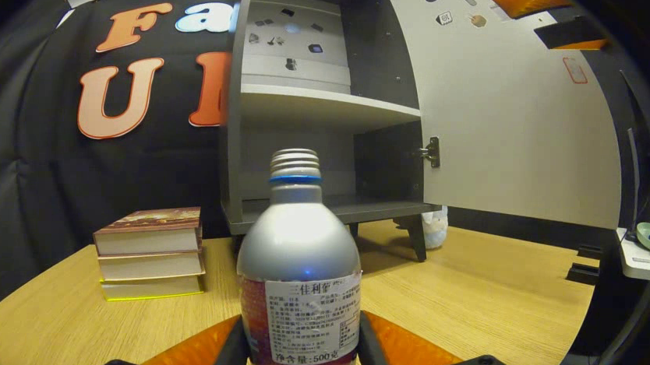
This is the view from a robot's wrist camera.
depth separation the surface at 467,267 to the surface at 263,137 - 14.3cm
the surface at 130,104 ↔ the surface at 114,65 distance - 21.4cm
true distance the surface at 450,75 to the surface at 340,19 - 57.4cm
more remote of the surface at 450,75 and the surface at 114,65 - The surface at 114,65
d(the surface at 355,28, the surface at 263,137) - 51.1cm
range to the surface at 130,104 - 56.7cm
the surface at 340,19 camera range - 71.1cm
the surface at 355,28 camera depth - 64.7cm
